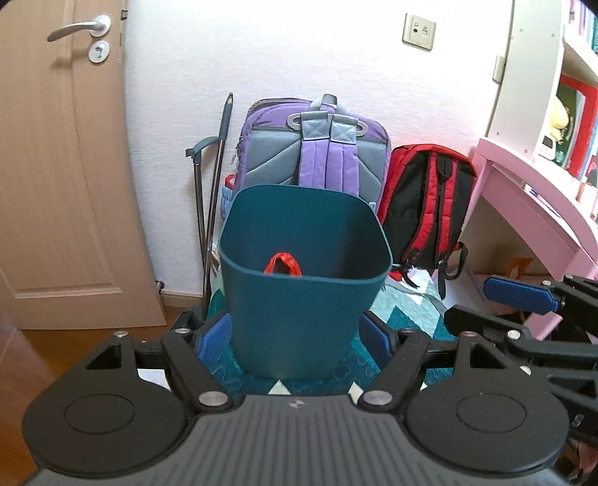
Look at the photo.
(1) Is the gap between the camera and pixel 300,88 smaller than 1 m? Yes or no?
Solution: yes
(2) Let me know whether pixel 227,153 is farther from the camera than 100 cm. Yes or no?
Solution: no
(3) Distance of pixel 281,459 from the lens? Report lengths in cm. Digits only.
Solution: 3.9
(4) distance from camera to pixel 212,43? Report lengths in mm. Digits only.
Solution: 498
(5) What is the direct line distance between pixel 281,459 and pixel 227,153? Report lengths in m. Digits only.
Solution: 0.690
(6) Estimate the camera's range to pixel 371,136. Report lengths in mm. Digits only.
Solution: 503
